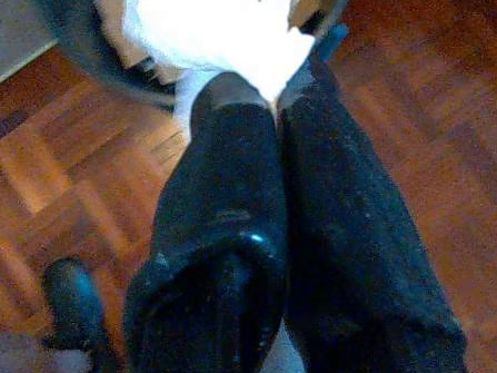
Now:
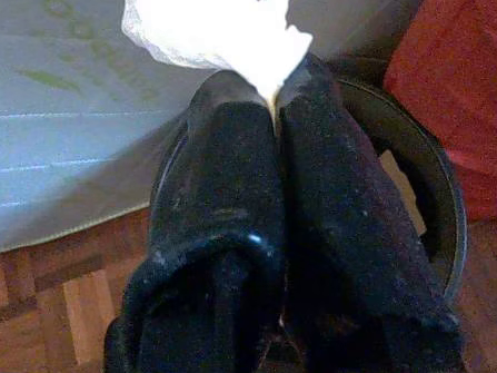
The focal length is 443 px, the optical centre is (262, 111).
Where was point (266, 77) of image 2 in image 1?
moved
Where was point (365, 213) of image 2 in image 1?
on the gripper
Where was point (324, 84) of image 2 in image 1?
on the gripper
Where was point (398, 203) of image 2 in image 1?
on the gripper
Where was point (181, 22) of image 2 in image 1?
moved
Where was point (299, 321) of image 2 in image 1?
on the gripper
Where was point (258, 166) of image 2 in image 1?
on the gripper
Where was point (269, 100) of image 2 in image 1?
moved
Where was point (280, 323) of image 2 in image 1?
on the gripper
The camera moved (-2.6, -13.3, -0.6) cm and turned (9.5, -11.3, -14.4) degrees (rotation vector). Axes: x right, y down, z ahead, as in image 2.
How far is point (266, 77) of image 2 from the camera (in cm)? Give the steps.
In image 1: it moved, so can't triangulate
Depth by eye ≈ 8.4 cm
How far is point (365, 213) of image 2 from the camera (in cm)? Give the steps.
In image 1: it moves with the camera, so can't triangulate
Depth by eye ≈ 5.8 cm
